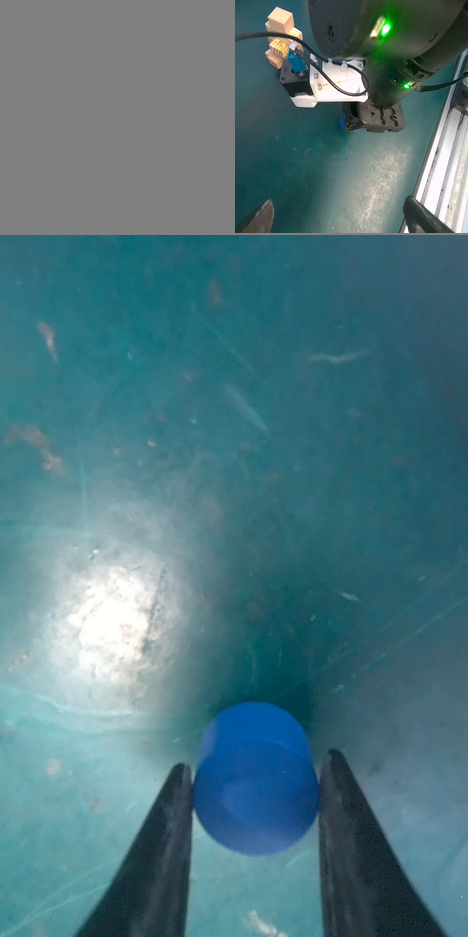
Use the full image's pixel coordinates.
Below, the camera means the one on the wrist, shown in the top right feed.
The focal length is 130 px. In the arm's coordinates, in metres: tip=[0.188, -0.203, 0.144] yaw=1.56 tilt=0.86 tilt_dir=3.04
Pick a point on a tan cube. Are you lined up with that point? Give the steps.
Tan cube: at (281, 19)
Spot straight below the gripper: (328, 195)
Error right in the image ~ -0.084 m
Error up in the image ~ 0.244 m
Image right, in the arm's axes = (cos(yaw), sin(yaw)) = (cos(1.56), sin(1.56)) = (0.011, 1.000)
Image up, in the arm's axes = (-sin(yaw), cos(yaw)) = (-1.000, 0.011)
Move = error right * image right + error up * image up = -0.084 * (0.011, 1.000) + 0.244 * (-1.000, 0.011) = (-0.245, -0.081) m
New position = tip + move = (0.188, -0.203) + (-0.245, -0.081) = (-0.057, -0.284) m
Length of the move = sqrt((-0.245)**2 + (-0.081)**2) = 0.258 m
Lined up (within 0.02 m)? 0.258 >= 0.02, so no
